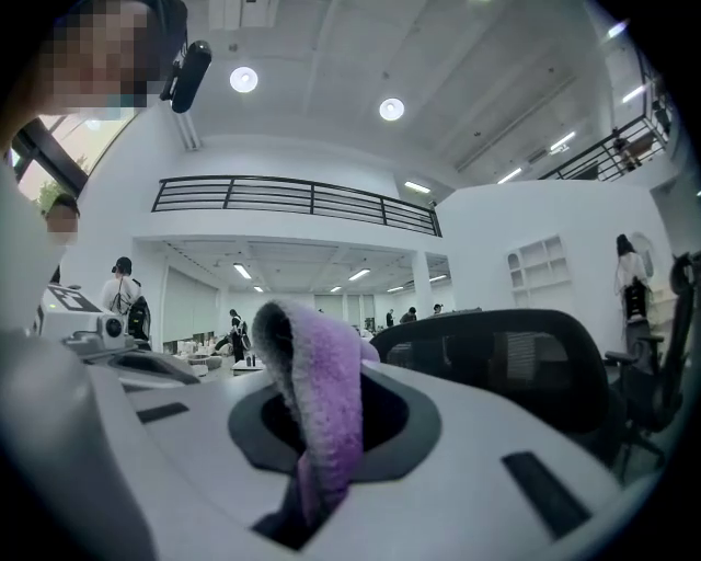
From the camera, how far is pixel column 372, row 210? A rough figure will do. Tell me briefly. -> From the lens, pixel column 372, row 210 is about 124 inches away.
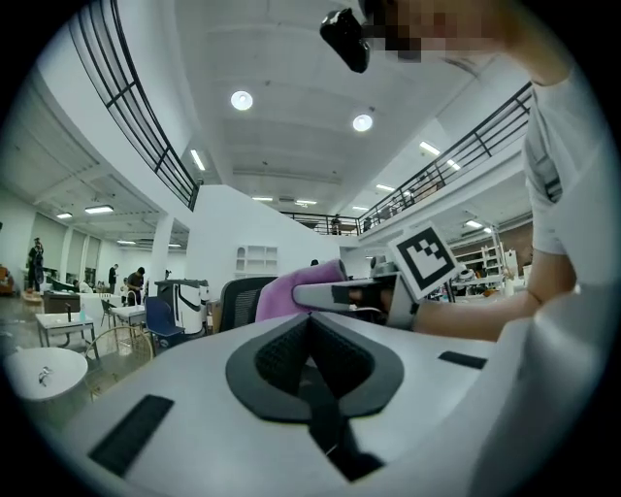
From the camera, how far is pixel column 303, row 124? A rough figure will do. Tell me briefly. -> From the lens, pixel column 303, row 124 is about 156 inches away.
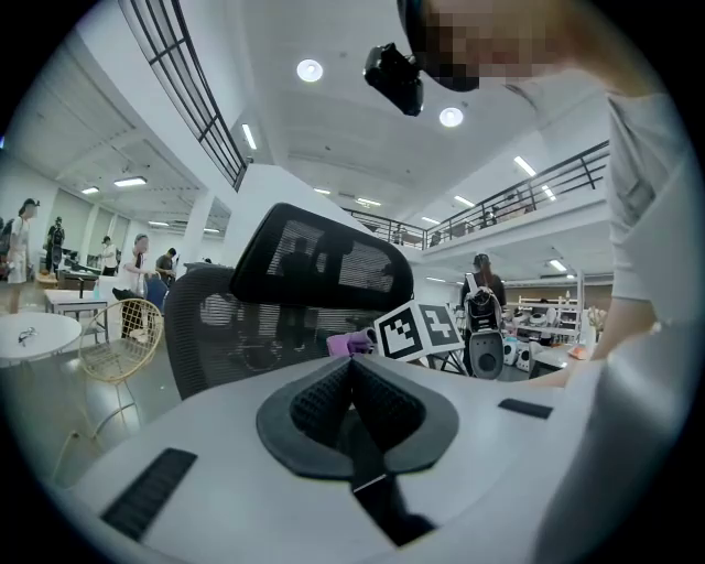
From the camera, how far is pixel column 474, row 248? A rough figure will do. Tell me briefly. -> From the lens, pixel column 474, row 248 is about 134 inches away.
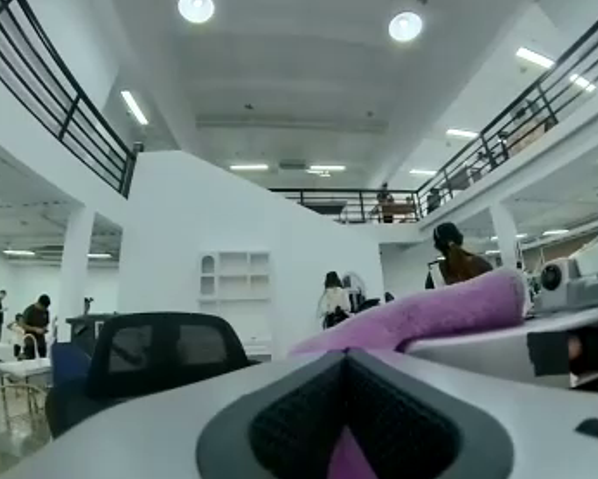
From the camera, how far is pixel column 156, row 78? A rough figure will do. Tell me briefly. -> From the lens, pixel column 156, row 78 is about 162 inches away.
